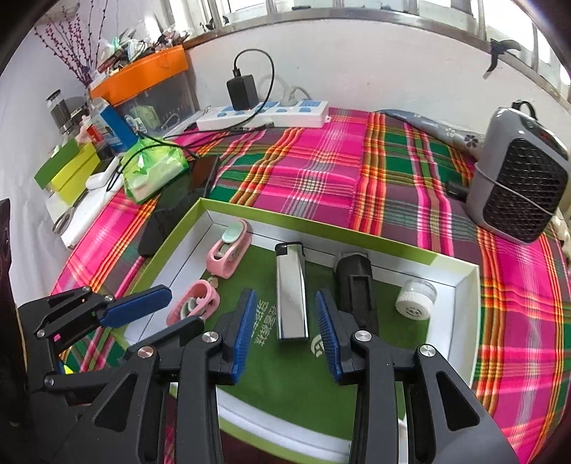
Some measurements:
Of the two, pixel <428, 354> and pixel <186, 292>, which is closest to the camera?

pixel <428, 354>

How far do you reckon the silver lighter at pixel <291, 289> is from pixel <344, 313>?

6.0 centimetres

which is deeper pixel <344, 313> or the silver lighter at pixel <291, 289>

the silver lighter at pixel <291, 289>

What distance separates pixel <398, 239> from the camera?

17.6 centimetres

